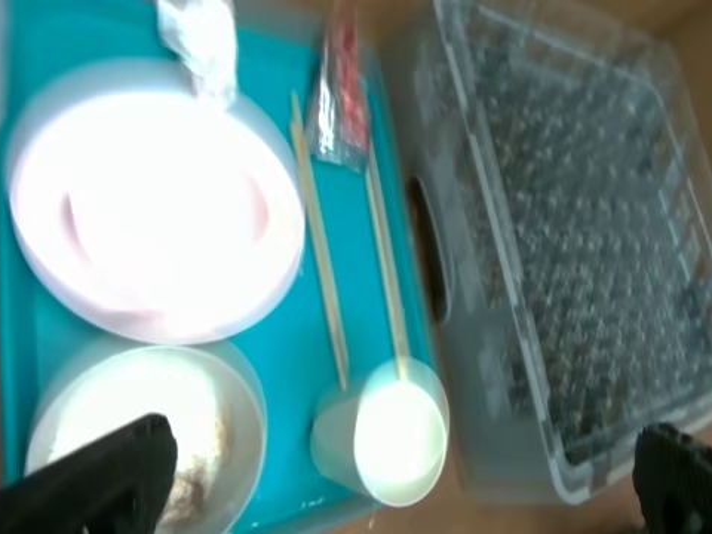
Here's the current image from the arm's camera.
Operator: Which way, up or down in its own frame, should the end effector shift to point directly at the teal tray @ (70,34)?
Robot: up
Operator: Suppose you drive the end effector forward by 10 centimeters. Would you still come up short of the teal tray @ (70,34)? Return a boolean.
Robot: true
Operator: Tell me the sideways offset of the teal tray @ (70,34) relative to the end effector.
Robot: left 10 inches
